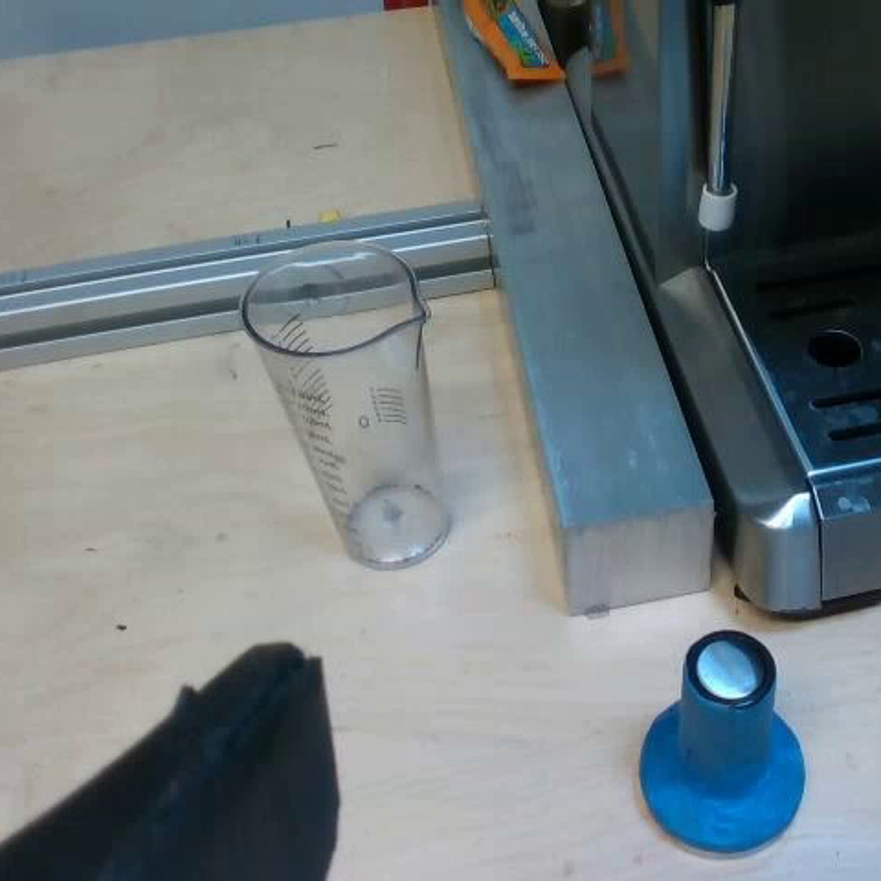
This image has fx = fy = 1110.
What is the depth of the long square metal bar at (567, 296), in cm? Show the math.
True span ≈ 5.0 cm
Opposite edges: (506, 310), (633, 282)
Apparent span = √((633 - 506)² + (310 - 282)²) = 130 px
Distance = focal length · true span / apparent span = 1110 · 5.0 / 130 = 42.7 cm
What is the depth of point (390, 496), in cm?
37.9
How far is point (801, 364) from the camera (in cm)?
38.8
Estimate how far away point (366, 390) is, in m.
0.331
